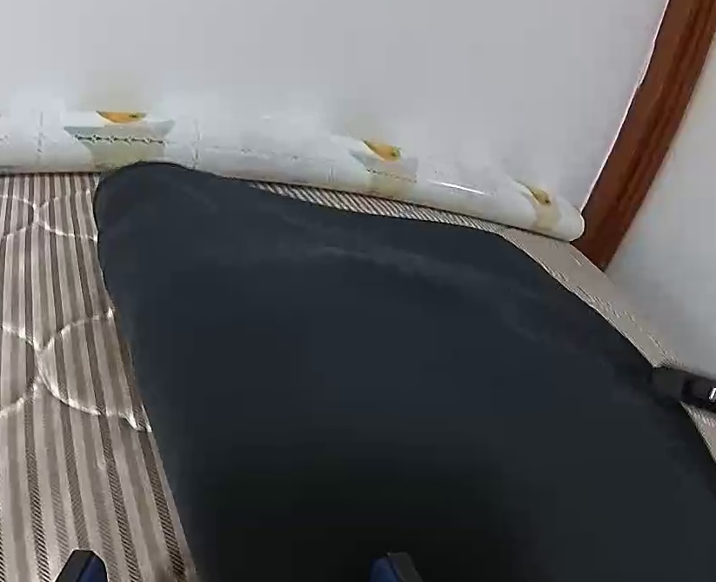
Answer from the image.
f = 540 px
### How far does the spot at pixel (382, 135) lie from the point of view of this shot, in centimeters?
54.9

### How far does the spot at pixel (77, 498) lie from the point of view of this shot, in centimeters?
16.5

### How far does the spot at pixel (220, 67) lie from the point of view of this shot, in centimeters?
43.0

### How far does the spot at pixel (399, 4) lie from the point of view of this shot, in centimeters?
47.6

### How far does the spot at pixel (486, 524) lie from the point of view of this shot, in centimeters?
13.8

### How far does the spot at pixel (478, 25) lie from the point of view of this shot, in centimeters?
52.7

